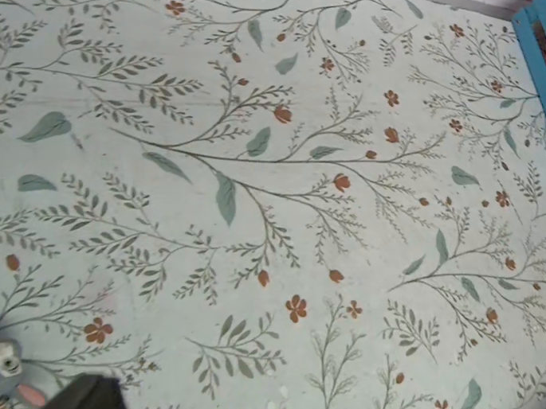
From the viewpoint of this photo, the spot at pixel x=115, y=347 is 0.376 m away.
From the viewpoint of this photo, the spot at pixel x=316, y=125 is 0.474 m away.
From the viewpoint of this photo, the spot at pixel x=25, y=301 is 0.371 m away.
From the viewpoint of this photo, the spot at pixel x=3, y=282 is 0.371 m away.
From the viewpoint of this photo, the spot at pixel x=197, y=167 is 0.431 m away.
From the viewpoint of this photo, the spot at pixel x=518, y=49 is 0.599 m away.
